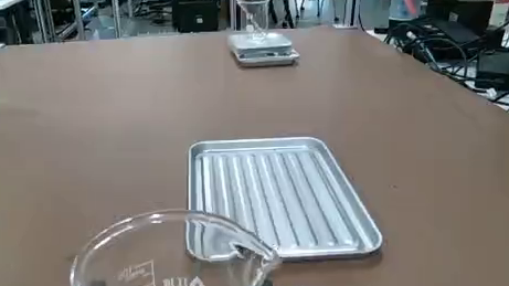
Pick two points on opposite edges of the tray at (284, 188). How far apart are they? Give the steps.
Actual size ≈ 19.6 cm
Edge pixels: (189, 202), (356, 196)
Apparent size = √((356 − 189)² + (202 − 196)²) = 167 px
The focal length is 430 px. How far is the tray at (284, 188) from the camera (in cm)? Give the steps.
Depth = focal length × actual size / apparent size = 430 × 19.6 / 167 = 50.5 cm
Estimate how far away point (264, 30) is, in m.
1.118
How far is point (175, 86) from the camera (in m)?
0.907
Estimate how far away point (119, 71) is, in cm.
103.2
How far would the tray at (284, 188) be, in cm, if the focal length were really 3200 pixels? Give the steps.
Depth = focal length × actual size / apparent size = 3200 × 19.6 / 167 = 375.6 cm
